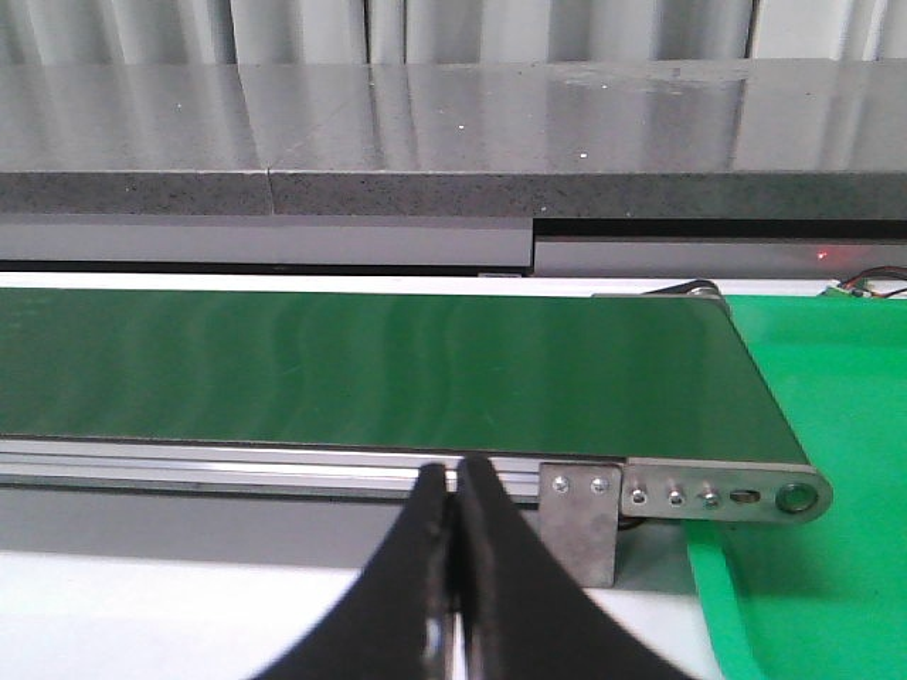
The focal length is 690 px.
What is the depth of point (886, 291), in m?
0.53
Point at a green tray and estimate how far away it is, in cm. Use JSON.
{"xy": [804, 601], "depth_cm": 29.1}
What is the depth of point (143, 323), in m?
0.39
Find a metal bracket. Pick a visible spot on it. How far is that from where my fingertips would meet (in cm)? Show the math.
Where the fingertips would meet: pixel (463, 513), depth: about 11.7 cm
Metal bracket: pixel (577, 495), depth: about 28.1 cm
Forward = object depth - fingertip depth = 28.1 - 11.7 = 16.4 cm
Right of the fingertips: about 4.7 cm
Down from the fingertips: about 3.7 cm
Distance = sqrt(forward^2 + right^2 + down^2) = sqrt(16.4^2 + 4.7^2 + 3.7^2) = 17.5 cm
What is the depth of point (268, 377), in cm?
34.2
